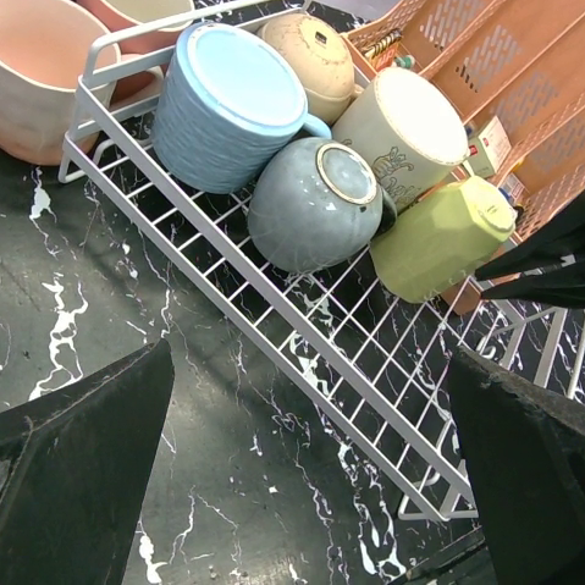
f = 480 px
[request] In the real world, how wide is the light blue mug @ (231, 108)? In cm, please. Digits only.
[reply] 11.6
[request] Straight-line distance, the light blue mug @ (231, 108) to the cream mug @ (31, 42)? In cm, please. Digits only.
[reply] 16.1
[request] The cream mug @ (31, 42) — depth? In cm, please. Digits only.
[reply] 33.7
